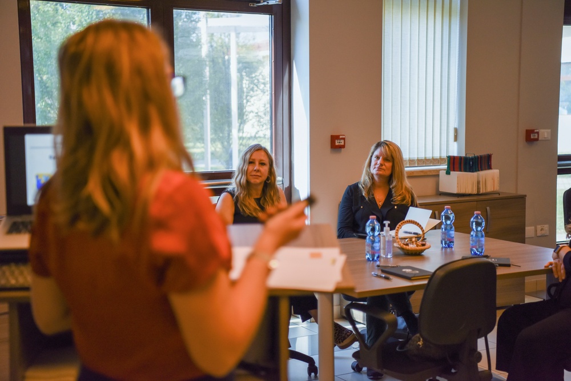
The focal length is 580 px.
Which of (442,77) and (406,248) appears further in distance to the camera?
(442,77)

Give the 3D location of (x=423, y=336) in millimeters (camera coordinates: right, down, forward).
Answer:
(575, 607, 2418)

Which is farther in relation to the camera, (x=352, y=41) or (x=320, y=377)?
(x=352, y=41)

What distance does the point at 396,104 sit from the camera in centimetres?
500

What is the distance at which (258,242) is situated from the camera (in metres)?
1.12

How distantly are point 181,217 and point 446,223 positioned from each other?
8.69 ft

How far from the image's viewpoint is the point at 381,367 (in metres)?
2.57

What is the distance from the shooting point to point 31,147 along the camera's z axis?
7.14 ft

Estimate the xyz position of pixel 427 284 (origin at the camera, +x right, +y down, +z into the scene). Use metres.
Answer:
(0.60, 0.39, 2.43)

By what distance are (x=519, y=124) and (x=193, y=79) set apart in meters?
3.14

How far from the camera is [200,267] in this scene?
36.9 inches

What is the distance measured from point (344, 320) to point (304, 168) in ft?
4.15

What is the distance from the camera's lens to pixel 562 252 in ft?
9.40

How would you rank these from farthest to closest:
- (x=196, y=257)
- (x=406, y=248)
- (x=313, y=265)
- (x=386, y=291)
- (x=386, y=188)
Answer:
(x=386, y=188)
(x=406, y=248)
(x=386, y=291)
(x=313, y=265)
(x=196, y=257)

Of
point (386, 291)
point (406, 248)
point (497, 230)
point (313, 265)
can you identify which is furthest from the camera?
point (497, 230)

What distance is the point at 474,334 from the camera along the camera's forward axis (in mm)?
2518

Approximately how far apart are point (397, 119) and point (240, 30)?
5.05 feet

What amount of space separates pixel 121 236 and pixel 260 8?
13.0 feet

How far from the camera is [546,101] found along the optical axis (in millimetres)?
5660

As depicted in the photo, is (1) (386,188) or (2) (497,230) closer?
(1) (386,188)

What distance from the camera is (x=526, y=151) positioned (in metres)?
5.60

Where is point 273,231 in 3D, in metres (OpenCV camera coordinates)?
(-0.02, 0.08, 1.13)

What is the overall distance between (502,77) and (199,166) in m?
2.96
